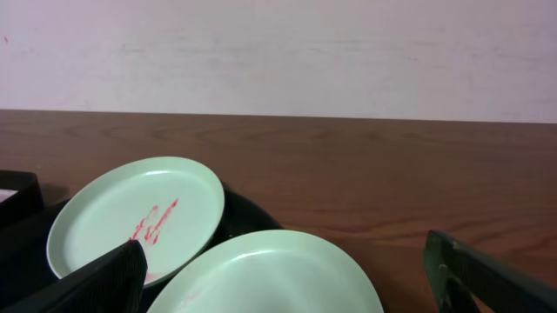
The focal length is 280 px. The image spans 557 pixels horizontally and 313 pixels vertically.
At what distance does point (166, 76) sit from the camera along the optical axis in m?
0.600

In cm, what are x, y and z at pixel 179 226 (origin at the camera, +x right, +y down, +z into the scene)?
(-10.7, 8.0, 31.4)

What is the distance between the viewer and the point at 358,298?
0.758 ft

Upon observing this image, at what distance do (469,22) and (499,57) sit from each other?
3.55 inches

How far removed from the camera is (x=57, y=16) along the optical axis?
56.2 cm

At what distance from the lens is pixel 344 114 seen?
23.84 inches

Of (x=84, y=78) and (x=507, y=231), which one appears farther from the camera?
(x=84, y=78)

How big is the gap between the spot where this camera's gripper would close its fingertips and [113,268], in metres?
0.048

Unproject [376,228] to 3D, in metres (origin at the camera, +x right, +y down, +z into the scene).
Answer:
(0.119, 0.086, 0.334)

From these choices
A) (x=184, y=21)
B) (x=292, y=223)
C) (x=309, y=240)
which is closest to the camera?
(x=309, y=240)

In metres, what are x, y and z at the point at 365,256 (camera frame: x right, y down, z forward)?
(0.095, 0.108, 0.298)

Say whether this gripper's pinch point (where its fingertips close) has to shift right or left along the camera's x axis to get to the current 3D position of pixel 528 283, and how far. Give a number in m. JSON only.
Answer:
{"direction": "right", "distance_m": 0.055}

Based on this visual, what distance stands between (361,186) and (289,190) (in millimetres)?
104

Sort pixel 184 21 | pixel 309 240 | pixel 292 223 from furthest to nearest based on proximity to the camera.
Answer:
pixel 184 21
pixel 292 223
pixel 309 240

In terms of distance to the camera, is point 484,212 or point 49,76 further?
point 49,76

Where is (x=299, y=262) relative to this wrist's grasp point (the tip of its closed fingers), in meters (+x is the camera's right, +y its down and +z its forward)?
(0.023, 0.066, 0.172)

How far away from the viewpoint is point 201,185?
0.356 meters

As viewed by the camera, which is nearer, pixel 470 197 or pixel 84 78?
pixel 470 197

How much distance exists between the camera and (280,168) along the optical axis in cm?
44.8

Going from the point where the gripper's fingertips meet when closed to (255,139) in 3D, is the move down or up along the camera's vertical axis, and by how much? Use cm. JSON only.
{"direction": "up", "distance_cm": 6.4}

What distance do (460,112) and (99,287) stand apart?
2.172 feet

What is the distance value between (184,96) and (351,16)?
37.4 centimetres

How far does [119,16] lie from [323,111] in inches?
17.65

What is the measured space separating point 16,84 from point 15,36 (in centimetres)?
11.7

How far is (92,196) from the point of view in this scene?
1.121 feet

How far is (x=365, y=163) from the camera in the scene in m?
0.453

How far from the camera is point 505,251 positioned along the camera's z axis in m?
0.299
